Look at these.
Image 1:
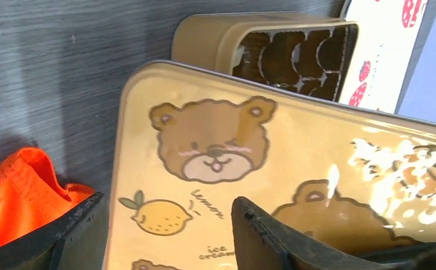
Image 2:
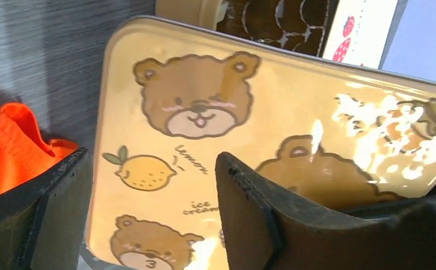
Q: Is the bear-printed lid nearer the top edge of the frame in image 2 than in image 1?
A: Yes.
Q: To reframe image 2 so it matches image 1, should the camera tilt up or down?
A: Up.
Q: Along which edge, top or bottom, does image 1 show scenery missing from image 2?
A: Top.
